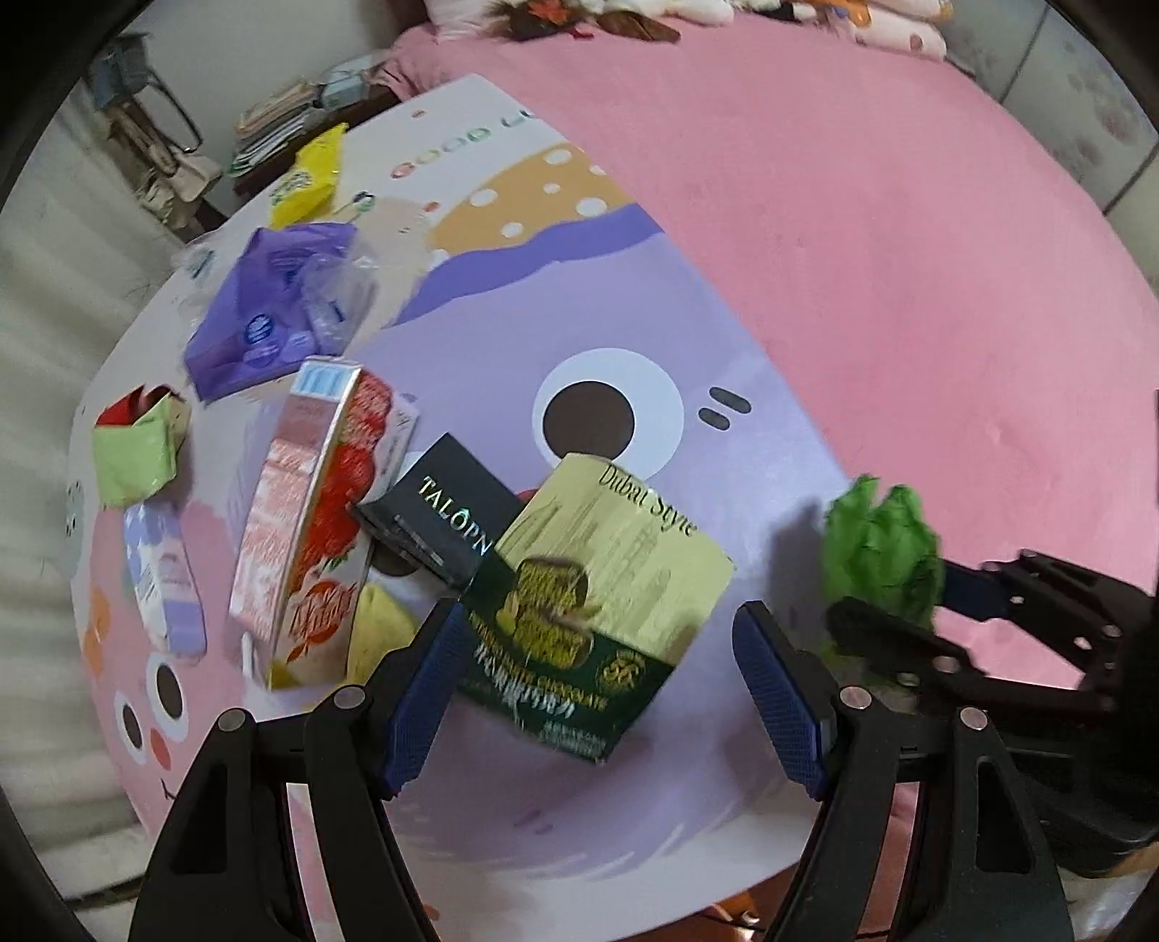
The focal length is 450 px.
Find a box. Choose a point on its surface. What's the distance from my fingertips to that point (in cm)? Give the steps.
Where the fingertips would meet: at (599, 615), depth ≈ 13.1 cm
Box: at (600, 601), depth ≈ 13.3 cm
Ahead = object depth − fingertip depth = 13.3 − 13.1 = 0.2 cm
Right of the fingertips ≈ 0.0 cm
Down from the fingertips ≈ -0.4 cm
Distance = √(ahead² + right² + down²) = √(0.2² + 0.0² + (-0.4)²) = 0.4 cm
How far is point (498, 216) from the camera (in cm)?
22.9
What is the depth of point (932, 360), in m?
0.347
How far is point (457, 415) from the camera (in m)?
0.202
